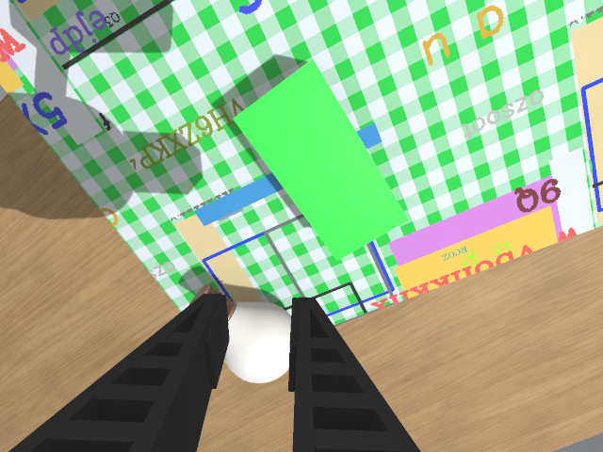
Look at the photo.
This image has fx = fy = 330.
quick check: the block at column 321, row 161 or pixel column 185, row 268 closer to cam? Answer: the block at column 321, row 161
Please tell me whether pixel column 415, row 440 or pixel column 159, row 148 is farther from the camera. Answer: pixel column 415, row 440
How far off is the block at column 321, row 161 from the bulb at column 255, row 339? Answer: 13.1cm
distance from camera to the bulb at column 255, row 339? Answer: 23.1cm
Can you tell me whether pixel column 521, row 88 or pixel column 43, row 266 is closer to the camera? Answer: pixel column 521, row 88
